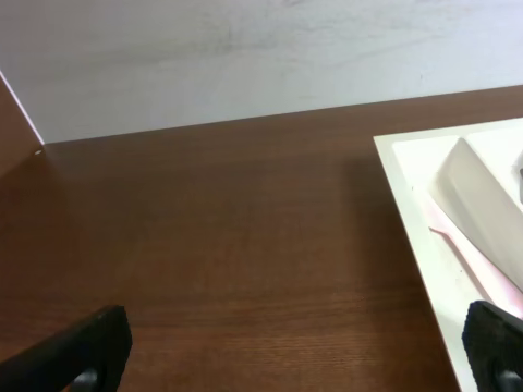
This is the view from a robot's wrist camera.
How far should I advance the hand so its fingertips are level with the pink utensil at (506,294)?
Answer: 0.138 meters along the approach axis.
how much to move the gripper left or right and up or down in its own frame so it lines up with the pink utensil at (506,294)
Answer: Move 0.158 meters right and 0.113 meters down.
